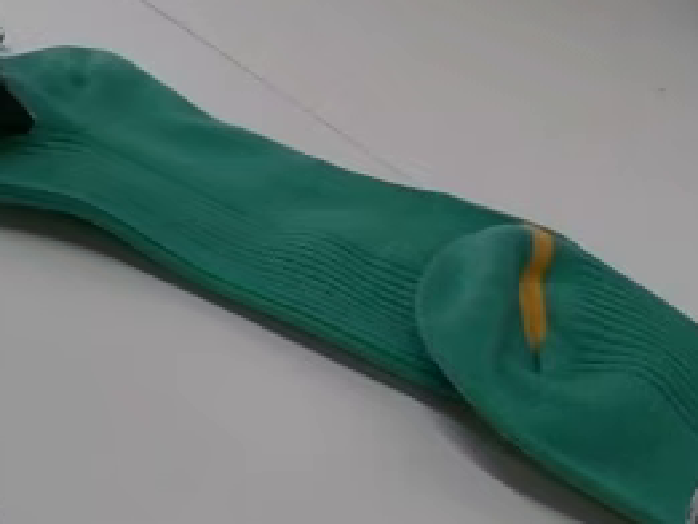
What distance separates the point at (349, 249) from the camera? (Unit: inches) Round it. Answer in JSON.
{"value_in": 11}
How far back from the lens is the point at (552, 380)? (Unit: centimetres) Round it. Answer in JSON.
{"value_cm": 24}
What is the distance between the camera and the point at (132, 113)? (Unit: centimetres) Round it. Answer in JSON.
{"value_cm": 30}
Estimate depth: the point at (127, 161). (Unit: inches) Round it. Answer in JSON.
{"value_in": 11}
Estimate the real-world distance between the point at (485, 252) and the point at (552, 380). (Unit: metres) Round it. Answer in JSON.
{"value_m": 0.04}
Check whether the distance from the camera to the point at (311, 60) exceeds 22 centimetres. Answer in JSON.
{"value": true}
